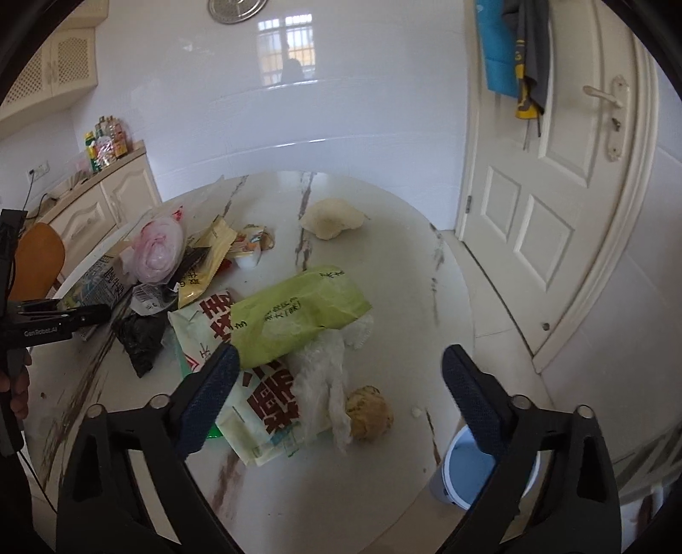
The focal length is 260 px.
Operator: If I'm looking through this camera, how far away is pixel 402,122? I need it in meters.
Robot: 1.124 meters
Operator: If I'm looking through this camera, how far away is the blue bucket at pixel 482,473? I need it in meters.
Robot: 0.514 meters
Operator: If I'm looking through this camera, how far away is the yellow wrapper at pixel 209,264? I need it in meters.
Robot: 0.209 meters
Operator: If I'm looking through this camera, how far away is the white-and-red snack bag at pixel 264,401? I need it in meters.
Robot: 0.119 meters
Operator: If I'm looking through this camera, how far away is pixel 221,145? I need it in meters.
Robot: 1.119 meters
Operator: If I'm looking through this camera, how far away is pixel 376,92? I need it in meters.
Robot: 1.019 meters
